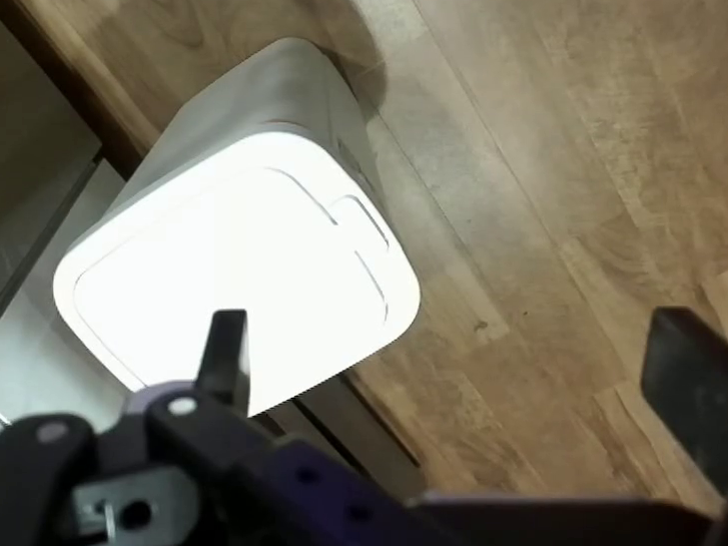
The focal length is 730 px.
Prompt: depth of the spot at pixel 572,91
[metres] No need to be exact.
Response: approximately 1.3 m

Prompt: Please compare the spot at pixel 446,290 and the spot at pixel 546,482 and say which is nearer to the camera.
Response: the spot at pixel 446,290

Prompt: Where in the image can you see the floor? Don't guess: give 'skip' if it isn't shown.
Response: 571,154

